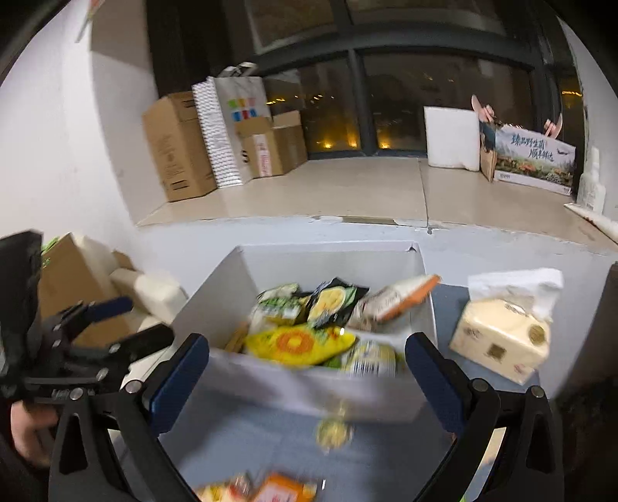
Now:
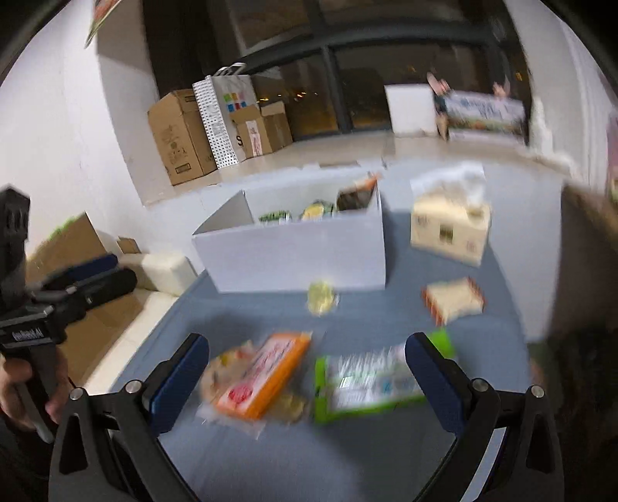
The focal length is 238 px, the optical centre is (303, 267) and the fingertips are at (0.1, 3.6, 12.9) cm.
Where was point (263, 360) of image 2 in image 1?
out of view
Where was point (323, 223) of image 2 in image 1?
[348, 380]
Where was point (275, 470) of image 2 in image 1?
out of view
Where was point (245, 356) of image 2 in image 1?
[239, 495]
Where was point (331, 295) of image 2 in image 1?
[345, 431]
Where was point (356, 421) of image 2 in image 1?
out of view
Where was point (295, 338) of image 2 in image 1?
[296, 491]
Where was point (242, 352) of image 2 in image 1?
[235, 489]
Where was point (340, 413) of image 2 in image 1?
out of view
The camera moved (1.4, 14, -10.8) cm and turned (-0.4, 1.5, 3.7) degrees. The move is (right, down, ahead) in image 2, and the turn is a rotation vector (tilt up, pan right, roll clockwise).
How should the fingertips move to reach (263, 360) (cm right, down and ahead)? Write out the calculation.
Same point in image 1: out of view, so can't triangulate
Depth by eye ~ 23.9 cm
Right of the camera ~ -4.4 cm
Down from the camera ~ 10.0 cm
From the fingertips = (right, down, depth) - fingertips = (-4.4, 10.0, 23.9) - (0.1, 3.6, 12.9) = (-4.5, 6.4, 11.0) cm
Between the fingers? no
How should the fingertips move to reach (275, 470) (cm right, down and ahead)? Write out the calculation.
Same point in image 1: out of view, so can't triangulate
Depth by eye ~ 16.3 cm
Right of the camera ~ -2.7 cm
Down from the camera ~ 19.3 cm
From the fingertips = (right, down, depth) - fingertips = (-2.7, 19.3, 16.3) - (0.1, 3.6, 12.9) = (-2.8, 15.7, 3.4) cm
Between the fingers? no
